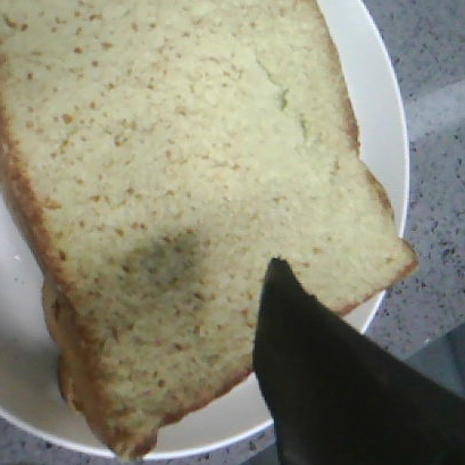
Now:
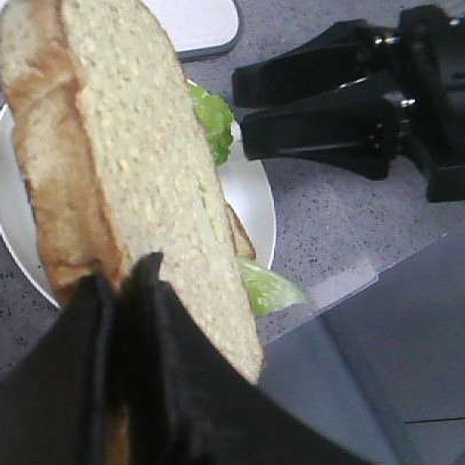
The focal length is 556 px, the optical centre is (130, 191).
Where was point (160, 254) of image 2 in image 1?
moved
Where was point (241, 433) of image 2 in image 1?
on the gripper
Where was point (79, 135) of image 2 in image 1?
moved
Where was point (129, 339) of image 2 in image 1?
moved
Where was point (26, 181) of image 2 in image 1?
moved
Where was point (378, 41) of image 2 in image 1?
out of view
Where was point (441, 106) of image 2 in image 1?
out of view
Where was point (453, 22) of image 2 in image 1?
out of view
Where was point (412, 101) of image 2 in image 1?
out of view
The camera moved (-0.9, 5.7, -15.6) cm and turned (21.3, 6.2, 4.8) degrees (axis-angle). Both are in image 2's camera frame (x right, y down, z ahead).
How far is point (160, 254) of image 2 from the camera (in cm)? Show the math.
In image 1: it moved, so can't triangulate
Depth by eye ~ 13.7 cm
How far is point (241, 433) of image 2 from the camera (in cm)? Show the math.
In image 1: it moves with the camera, so can't triangulate
Depth by eye ~ 6.5 cm
